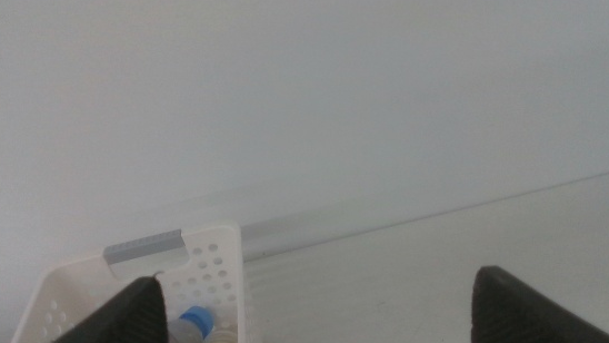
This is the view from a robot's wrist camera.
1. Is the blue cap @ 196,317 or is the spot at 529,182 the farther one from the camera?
the spot at 529,182
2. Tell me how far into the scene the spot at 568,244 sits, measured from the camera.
about 553 mm
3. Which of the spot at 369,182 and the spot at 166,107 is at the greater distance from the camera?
the spot at 369,182
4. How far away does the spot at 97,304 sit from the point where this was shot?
about 483 mm
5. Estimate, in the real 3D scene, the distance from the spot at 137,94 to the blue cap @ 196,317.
about 222 mm
